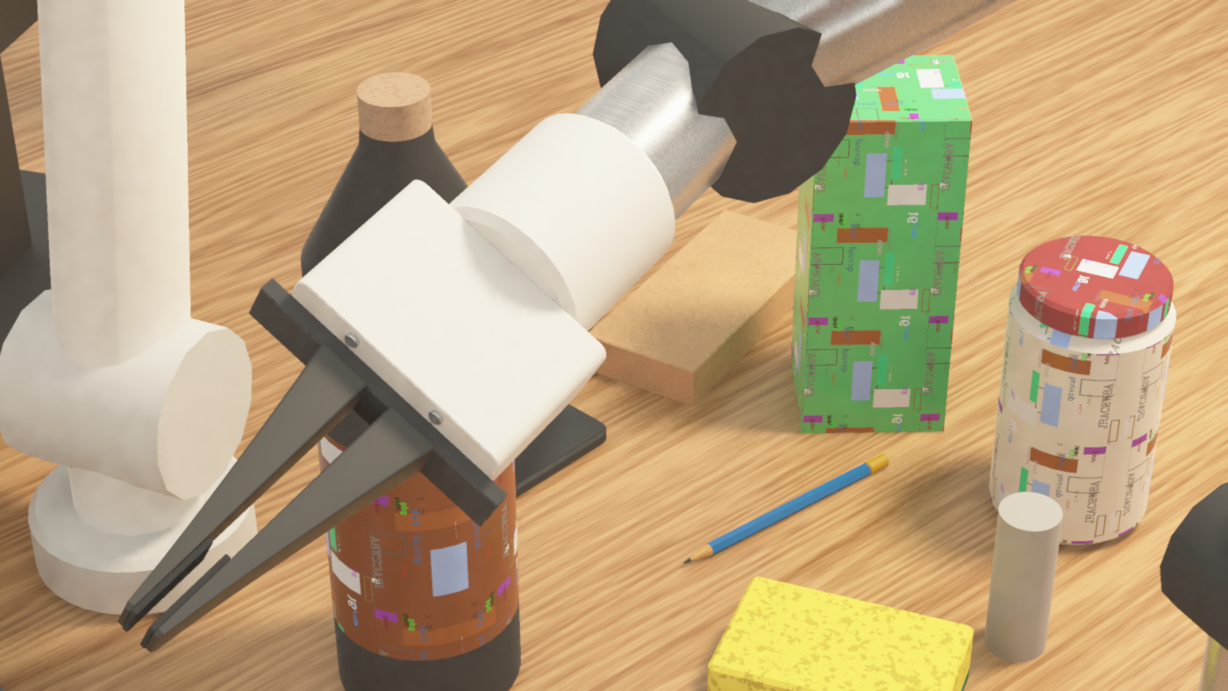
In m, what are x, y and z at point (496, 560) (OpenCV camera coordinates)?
(-0.053, 0.098, 1.073)

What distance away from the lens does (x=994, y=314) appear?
1389 millimetres

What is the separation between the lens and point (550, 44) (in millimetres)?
1678

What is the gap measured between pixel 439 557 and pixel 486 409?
1.169 feet

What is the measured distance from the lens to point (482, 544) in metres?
1.060

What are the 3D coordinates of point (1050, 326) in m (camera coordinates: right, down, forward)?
(0.211, -0.009, 1.145)

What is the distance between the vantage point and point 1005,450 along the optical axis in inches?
47.34

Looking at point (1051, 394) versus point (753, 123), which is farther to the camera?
point (1051, 394)

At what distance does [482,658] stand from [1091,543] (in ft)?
1.072

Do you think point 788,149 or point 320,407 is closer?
point 320,407

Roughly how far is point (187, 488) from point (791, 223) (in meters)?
0.483

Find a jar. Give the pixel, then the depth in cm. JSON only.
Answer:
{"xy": [1084, 382], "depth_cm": 114.8}

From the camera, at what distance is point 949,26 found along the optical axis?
0.789m

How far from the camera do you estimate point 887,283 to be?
4.061 feet

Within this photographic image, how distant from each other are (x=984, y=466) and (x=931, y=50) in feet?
1.593

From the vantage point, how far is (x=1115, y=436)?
1167mm

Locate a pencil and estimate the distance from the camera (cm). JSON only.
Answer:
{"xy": [790, 508], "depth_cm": 122.8}

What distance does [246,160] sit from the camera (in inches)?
60.73

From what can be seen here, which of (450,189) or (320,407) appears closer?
(320,407)
